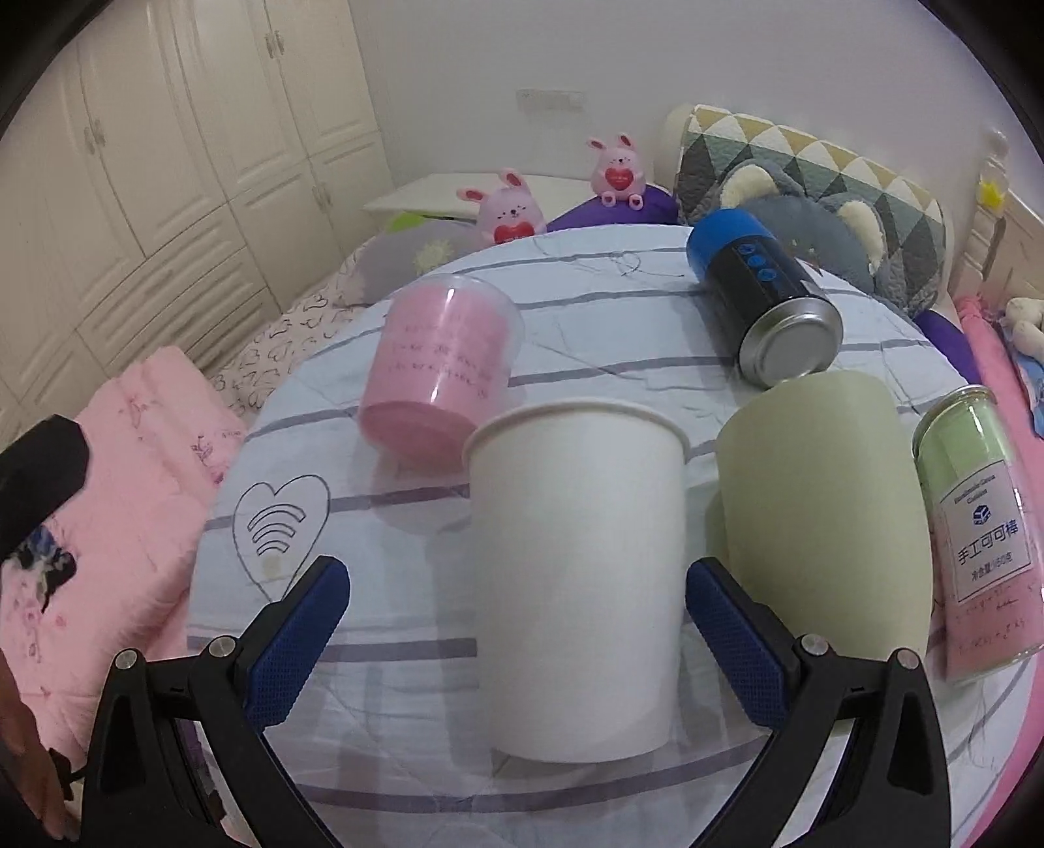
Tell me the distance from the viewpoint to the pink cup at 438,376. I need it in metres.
0.147 metres
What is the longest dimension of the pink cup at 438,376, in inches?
3.4 inches
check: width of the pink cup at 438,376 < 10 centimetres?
yes
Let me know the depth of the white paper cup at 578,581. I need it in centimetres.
8.8 centimetres
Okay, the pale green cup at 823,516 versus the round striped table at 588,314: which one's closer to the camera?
the pale green cup
